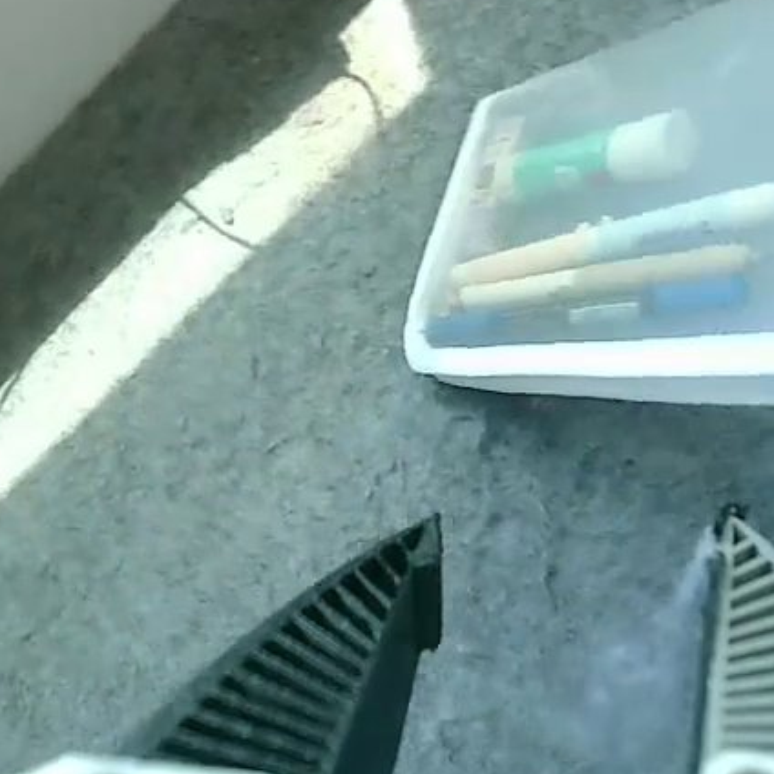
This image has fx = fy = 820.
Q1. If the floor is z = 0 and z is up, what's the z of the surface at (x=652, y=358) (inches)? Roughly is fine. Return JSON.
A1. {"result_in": 4}

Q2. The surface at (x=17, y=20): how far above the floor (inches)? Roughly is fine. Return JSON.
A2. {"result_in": 2}

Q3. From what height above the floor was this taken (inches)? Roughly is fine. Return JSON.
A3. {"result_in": 12}

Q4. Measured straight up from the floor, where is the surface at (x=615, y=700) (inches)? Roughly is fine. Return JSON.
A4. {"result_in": 0}

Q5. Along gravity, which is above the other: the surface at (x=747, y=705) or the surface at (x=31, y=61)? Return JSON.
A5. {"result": "surface at (x=747, y=705)"}

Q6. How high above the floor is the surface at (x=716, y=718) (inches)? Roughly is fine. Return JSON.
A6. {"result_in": 8}

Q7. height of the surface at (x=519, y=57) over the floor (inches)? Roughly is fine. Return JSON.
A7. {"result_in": 0}

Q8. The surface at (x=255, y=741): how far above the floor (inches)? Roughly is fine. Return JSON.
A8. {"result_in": 9}

